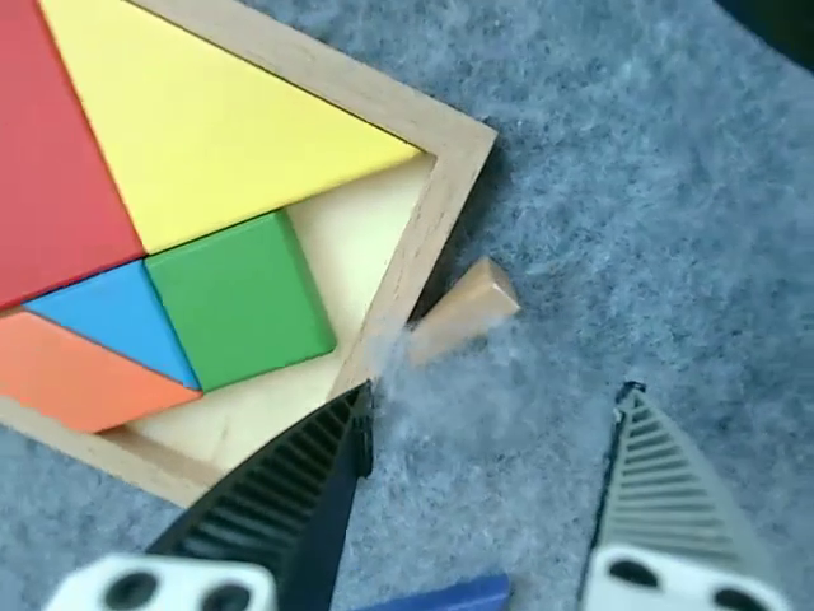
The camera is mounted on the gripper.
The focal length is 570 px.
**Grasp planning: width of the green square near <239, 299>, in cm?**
3.6 cm

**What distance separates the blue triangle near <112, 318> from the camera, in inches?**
5.5 in

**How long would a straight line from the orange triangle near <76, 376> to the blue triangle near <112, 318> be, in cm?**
2.0 cm

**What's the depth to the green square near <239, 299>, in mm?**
134 mm

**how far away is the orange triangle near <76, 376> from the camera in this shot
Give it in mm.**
145 mm

